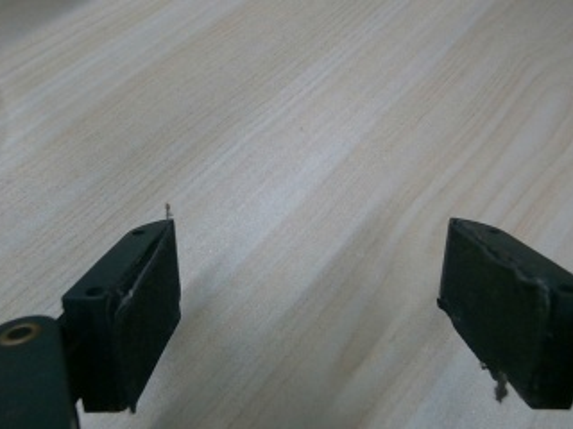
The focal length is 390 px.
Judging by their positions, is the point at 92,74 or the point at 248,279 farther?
the point at 92,74

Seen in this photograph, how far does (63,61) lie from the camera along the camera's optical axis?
0.147m

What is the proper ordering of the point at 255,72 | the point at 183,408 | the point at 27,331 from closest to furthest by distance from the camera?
the point at 27,331, the point at 183,408, the point at 255,72

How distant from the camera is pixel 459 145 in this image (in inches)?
5.85

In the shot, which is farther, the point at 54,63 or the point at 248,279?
the point at 54,63

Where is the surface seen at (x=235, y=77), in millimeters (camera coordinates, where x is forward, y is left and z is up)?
(152, 20, 54)

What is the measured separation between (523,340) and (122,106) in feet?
0.460

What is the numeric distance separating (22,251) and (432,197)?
13.5cm

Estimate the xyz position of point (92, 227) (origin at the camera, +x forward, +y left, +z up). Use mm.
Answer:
(122, 62, -4)

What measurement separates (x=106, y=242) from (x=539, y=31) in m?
0.204

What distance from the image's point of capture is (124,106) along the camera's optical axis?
0.142 m

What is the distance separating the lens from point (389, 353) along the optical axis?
116mm

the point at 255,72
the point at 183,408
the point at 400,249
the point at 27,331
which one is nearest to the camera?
the point at 27,331

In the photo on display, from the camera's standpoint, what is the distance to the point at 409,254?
0.129 metres

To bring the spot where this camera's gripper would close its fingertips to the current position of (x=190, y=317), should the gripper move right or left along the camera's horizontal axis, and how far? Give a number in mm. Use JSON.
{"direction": "left", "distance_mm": 36}

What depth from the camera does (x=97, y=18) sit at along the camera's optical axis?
157mm

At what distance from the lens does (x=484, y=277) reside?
0.077 m

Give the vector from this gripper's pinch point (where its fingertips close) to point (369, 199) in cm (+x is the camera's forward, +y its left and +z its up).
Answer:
(2.2, -2.1, 1.3)

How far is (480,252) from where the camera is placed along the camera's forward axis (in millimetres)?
77

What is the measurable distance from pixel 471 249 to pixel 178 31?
0.461ft

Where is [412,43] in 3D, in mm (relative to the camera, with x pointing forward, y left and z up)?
(168, -54, 74)

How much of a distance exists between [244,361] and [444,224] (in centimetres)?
8.1

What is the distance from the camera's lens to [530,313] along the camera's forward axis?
6.7 cm

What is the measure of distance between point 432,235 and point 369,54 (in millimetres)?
82

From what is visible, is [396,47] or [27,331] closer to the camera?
[27,331]

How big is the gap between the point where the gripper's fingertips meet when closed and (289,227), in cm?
1.7

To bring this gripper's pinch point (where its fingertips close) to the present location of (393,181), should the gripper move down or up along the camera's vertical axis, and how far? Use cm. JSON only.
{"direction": "up", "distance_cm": 1.9}
